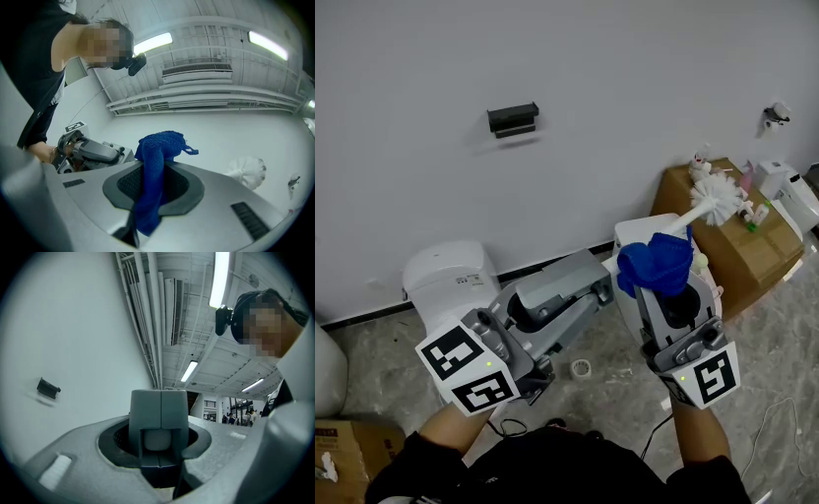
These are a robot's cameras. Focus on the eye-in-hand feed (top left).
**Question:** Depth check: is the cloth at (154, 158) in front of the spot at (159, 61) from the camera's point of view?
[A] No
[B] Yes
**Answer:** [B]

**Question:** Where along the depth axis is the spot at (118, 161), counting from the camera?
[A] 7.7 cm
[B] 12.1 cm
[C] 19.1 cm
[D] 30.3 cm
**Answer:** [B]

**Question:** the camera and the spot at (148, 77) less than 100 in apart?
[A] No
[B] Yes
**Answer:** [B]

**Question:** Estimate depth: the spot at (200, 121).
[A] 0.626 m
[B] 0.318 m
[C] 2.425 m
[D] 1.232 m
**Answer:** [D]

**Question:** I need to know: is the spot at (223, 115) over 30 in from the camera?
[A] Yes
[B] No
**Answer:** [A]

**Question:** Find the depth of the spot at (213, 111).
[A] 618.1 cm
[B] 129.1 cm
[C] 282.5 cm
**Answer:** [B]

